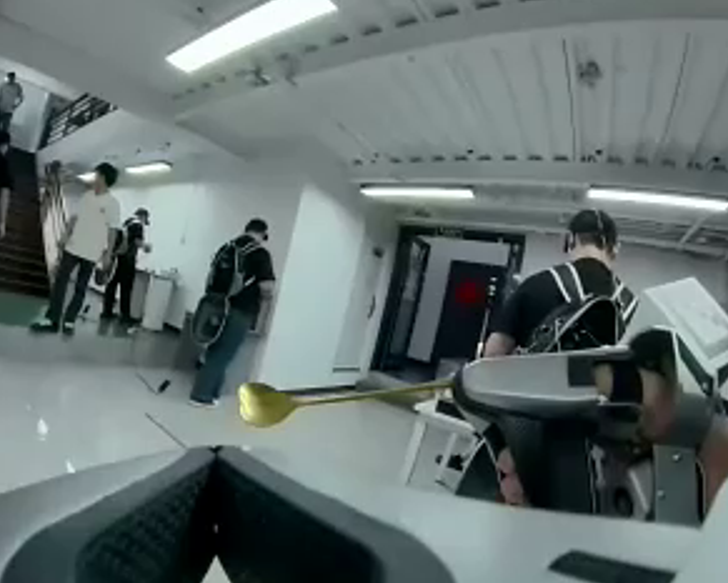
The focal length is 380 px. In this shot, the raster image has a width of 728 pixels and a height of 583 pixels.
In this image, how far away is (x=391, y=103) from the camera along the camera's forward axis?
315.2cm

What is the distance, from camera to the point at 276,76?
242.9 cm

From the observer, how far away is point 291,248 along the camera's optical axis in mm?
3949

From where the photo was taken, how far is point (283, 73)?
2483 millimetres

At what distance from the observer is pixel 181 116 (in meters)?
3.170

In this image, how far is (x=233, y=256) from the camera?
3.034 m

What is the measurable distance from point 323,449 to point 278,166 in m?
2.994

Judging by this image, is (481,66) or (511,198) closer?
(481,66)

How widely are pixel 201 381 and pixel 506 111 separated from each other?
339.9 cm

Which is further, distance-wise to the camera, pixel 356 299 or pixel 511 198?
pixel 356 299

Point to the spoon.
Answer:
(356, 394)

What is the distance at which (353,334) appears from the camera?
540.1 centimetres

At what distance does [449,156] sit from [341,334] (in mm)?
2545

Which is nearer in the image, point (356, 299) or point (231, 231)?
point (231, 231)

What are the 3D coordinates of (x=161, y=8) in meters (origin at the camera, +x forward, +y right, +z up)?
(1.933, -1.223, 1.987)

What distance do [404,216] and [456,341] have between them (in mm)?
1939

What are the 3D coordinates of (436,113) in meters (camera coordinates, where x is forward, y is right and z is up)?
(3.228, 0.692, 1.495)

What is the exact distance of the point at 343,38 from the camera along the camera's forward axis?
230.1cm
